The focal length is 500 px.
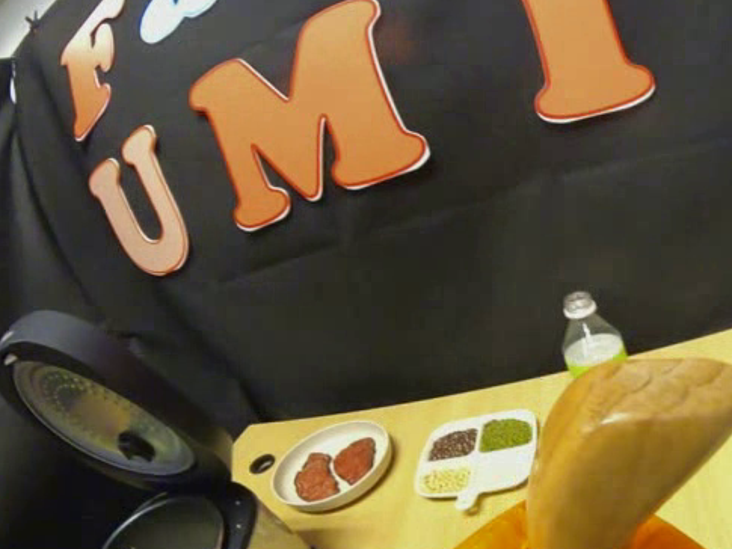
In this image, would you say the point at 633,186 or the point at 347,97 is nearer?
the point at 633,186

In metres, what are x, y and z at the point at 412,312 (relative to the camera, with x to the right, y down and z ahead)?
(0.072, 0.067, 0.752)

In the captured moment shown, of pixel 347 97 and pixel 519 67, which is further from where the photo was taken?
pixel 347 97

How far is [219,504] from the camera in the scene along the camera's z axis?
410 millimetres

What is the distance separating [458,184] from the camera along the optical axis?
0.645 m

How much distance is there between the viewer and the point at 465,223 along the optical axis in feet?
2.167

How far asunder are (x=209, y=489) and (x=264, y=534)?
0.078 metres

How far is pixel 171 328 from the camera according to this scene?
983 millimetres

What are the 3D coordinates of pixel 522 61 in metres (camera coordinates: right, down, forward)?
(0.178, -0.315, 0.547)

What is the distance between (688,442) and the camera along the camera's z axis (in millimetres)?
63

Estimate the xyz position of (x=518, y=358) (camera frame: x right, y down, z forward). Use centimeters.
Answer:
(23.0, 14.8, 70.8)

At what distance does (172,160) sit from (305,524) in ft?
2.265

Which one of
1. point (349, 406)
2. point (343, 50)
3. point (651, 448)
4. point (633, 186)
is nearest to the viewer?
point (651, 448)

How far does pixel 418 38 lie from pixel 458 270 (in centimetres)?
37.9

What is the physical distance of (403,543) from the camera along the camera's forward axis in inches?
18.35

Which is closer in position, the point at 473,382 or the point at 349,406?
the point at 473,382

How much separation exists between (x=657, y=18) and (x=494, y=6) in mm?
215

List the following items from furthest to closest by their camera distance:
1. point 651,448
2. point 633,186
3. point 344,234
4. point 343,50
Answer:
point 344,234, point 343,50, point 633,186, point 651,448

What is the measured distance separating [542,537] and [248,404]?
39.77 inches

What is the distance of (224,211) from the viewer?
82.4 cm

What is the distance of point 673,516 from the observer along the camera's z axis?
310 mm

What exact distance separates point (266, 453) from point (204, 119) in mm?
655

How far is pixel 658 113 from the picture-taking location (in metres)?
0.497
